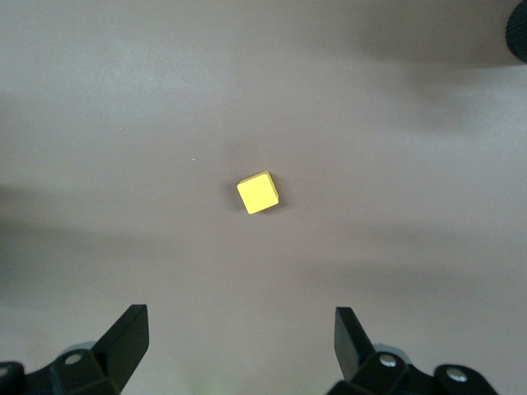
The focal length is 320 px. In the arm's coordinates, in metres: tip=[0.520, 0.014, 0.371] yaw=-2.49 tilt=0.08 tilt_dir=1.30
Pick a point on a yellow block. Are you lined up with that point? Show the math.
Yellow block: at (258, 193)
Spot straight below the gripper: (269, 203)
Offset right in the picture: about -0.016 m
Offset up in the picture: about 0.015 m
Picture right, in the arm's axes = (cos(yaw), sin(yaw)) = (cos(-2.49), sin(-2.49)) = (-0.795, -0.606)
Picture up, in the arm's axes = (-sin(yaw), cos(yaw)) = (0.606, -0.795)
Move = offset right * picture right + offset up * picture up = -0.016 * (-0.795, -0.606) + 0.015 * (0.606, -0.795) = (0.022, -0.002) m
New position = tip + move = (0.520, 0.014) + (0.022, -0.002) = (0.542, 0.012) m
Distance to move = sqrt(0.022^2 + (-0.002)^2) = 0.022 m
Lined up (within 0.02 m)? 0.022 >= 0.02, so no
